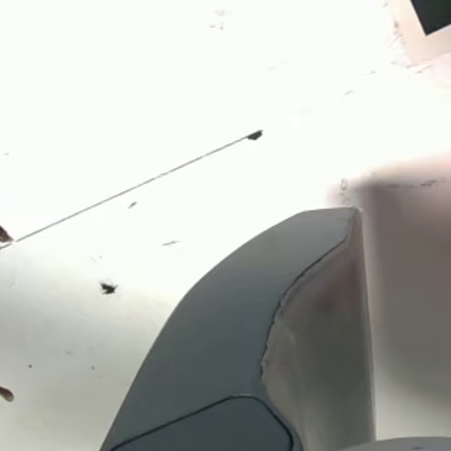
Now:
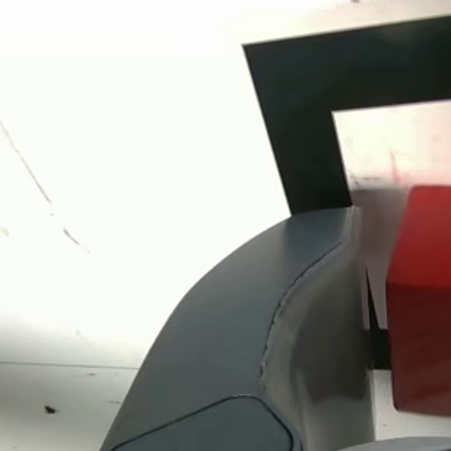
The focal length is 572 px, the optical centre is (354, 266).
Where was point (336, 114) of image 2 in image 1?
out of view
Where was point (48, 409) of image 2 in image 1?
[106, 288]
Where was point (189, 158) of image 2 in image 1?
out of view
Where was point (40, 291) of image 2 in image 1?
[39, 80]
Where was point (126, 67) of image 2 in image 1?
out of view
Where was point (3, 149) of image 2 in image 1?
out of view
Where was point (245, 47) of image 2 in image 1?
out of view
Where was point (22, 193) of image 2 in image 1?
out of view
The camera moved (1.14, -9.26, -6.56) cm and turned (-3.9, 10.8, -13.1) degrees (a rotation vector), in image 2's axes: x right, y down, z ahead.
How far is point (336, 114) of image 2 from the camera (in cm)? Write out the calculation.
Match in image 1: out of view, so can't triangulate
Depth by eye ≈ 13.7 cm
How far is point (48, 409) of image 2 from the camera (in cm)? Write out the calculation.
Match in image 1: (106, 288)
Lens distortion: small
Corrected for the turn = (106, 288) rotated by (3.9, -10.8, 13.1) degrees = (-29, 173)
Parallax in y = 173 − 409 = -236 px
Pixels from centre = 173 − 266 = -93 px
Depth = (focal length × move down − pixels from centre × move ahead) / parallax = (572 × (-9.26) − (-93) × (-6.56)) / (-236) = (-5296.72 − 610.08) / (-236) = -5906.8 / (-236) = 25.0 cm
